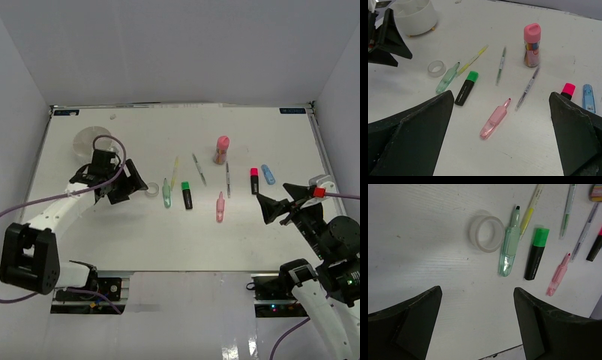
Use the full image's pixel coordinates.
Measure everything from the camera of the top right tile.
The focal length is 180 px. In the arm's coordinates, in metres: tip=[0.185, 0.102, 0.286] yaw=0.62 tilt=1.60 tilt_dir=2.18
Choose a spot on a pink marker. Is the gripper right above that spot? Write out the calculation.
Pink marker: pixel (494, 119)
Going straight down, the gripper lands at: (519, 174)
Gap right in the picture ≈ -0.053 m
Gap up in the picture ≈ 0.114 m
Picture right, in the arm's axes = (cos(yaw), sin(yaw)) = (cos(0.62), sin(0.62)) = (0.814, 0.581)
Picture up, in the arm's axes = (-sin(yaw), cos(yaw)) = (-0.581, 0.814)
Move = gap right × picture right + gap up × picture up = -0.053 × (0.814, 0.581) + 0.114 × (-0.581, 0.814) = (-0.109, 0.062) m
Goal = tip + move = (0.185, 0.102) + (-0.109, 0.062) = (0.076, 0.164) m
Distance to move = √((-0.109)² + 0.062²) = 0.125 m
Lined up (within 0.02 m)? 0.125 ≥ 0.02, so no
